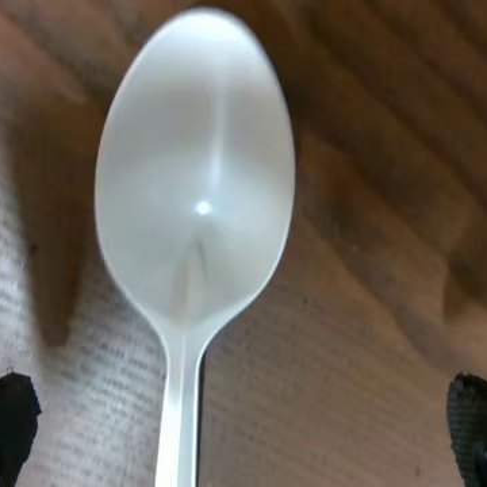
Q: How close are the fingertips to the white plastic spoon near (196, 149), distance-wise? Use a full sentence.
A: Distance from the claw tips to the white plastic spoon near (196, 149) is estimated at 54 millimetres.
